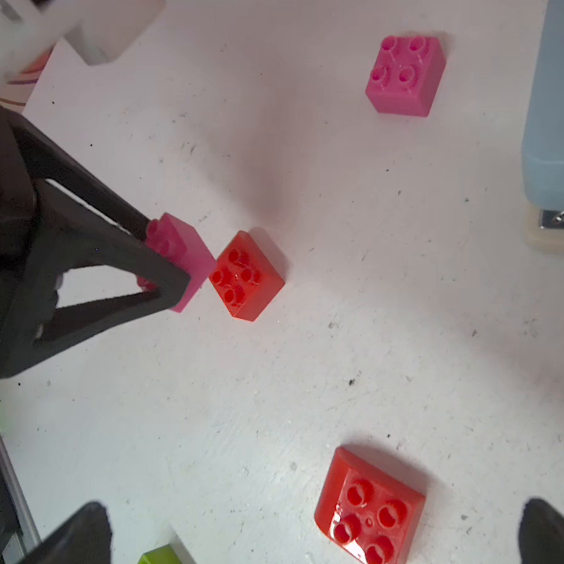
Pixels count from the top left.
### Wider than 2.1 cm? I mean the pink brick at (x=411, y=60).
yes

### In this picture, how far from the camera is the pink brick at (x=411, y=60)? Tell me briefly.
Roughly 22.7 cm from the viewpoint.

